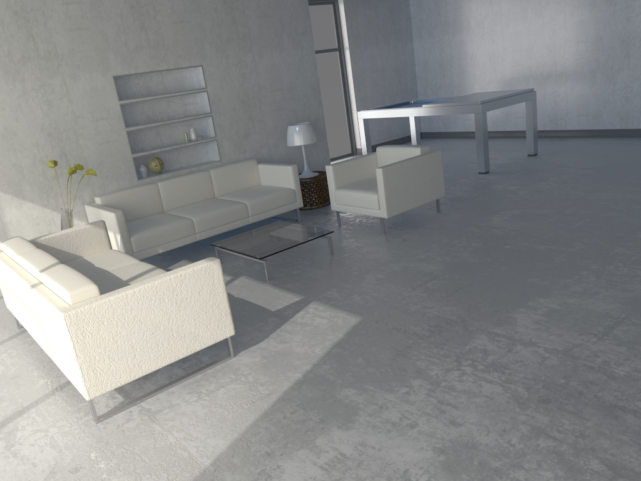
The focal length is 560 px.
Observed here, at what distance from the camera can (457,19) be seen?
9.02 m

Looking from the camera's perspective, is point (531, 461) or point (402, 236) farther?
point (402, 236)

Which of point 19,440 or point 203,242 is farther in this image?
point 203,242

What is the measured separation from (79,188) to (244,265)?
5.84 ft

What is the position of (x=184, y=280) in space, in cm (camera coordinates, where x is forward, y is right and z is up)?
(277, -68, -20)

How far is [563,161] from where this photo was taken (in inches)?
263

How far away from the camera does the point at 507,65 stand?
8592mm

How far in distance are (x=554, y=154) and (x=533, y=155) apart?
0.84 ft

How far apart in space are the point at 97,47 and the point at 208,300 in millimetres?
3296

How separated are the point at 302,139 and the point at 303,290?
2559 mm

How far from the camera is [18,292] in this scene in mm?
3256

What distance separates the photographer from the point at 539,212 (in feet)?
15.9

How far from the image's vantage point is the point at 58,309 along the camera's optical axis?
249cm

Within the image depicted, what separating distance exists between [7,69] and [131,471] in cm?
378

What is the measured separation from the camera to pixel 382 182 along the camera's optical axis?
15.4 feet

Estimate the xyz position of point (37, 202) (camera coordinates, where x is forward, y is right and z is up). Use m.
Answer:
(4.87, -2.48, 0.33)

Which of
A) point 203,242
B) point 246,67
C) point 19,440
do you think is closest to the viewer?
point 19,440

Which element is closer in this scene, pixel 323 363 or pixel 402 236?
pixel 323 363

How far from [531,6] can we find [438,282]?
20.1ft

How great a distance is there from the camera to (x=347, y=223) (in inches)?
212

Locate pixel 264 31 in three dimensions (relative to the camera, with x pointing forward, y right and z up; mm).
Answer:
(6064, -612, 2281)

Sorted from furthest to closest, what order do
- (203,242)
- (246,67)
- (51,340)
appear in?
(246,67), (203,242), (51,340)

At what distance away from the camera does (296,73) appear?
21.0ft
